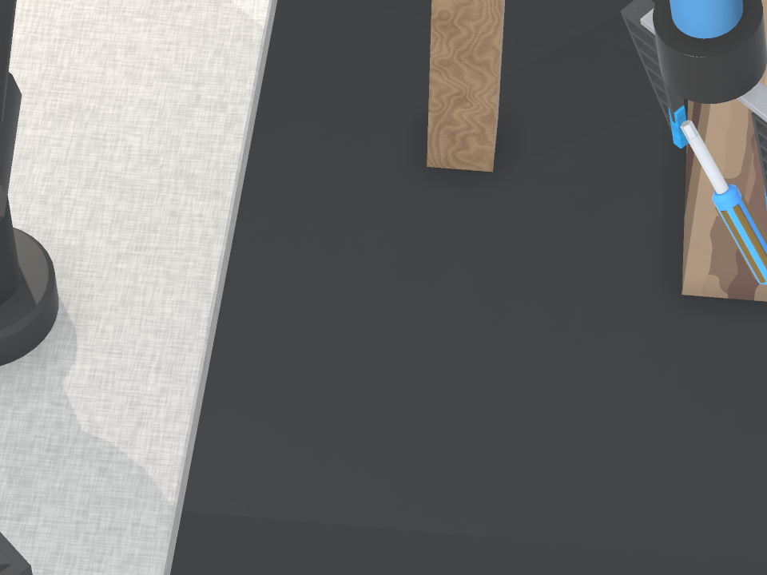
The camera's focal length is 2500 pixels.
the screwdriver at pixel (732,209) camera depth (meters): 1.62
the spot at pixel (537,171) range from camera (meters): 2.95
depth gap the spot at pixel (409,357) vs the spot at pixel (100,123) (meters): 0.94
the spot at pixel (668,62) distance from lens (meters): 1.46
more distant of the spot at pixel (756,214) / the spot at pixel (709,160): spot at pixel (756,214)
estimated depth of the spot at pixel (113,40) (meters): 1.88
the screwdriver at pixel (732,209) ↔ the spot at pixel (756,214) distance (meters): 1.11
